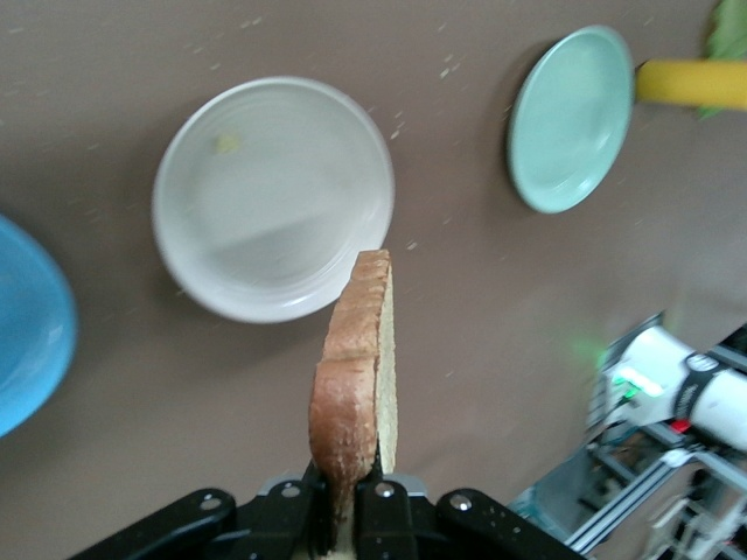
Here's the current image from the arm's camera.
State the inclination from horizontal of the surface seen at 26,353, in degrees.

Around 21°

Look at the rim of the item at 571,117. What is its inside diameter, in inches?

Around 7.1 inches

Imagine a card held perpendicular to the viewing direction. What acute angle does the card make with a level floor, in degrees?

Around 40°

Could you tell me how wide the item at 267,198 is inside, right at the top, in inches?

Around 7.4 inches

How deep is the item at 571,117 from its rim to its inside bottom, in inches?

Around 0.8 inches

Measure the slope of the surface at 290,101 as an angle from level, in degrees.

Around 22°

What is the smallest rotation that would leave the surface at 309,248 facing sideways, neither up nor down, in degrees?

Around 87°

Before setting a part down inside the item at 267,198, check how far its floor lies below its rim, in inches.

Around 0.7 inches

